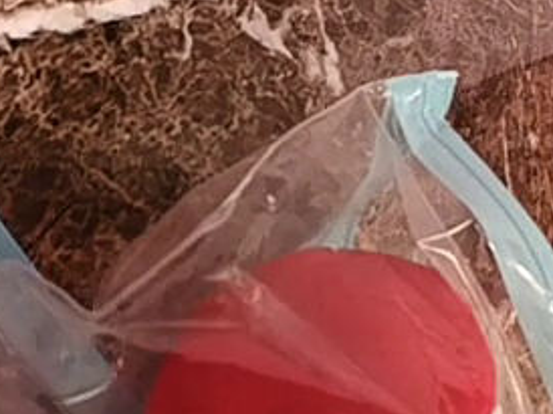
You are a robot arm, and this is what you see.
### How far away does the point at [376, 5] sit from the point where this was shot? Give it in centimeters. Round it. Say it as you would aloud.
twenty-one centimetres

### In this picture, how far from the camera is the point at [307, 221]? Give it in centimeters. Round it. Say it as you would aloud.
twelve centimetres

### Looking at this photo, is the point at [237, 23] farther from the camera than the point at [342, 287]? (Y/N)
Y

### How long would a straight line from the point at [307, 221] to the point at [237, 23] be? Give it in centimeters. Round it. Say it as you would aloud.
six centimetres

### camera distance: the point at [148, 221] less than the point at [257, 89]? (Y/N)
Y

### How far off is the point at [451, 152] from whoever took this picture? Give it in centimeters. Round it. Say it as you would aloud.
thirteen centimetres

